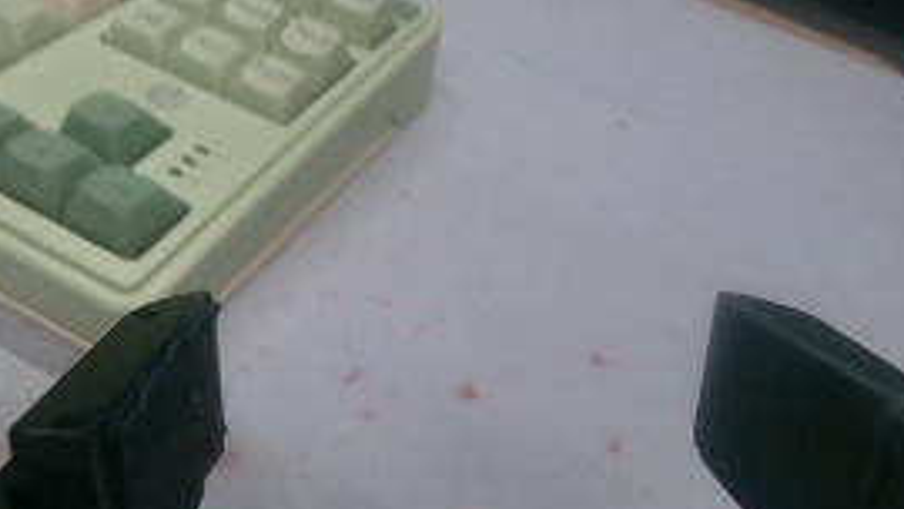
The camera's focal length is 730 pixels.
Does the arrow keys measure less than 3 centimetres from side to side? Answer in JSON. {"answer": true}
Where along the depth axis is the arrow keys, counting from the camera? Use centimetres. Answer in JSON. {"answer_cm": 15.0}
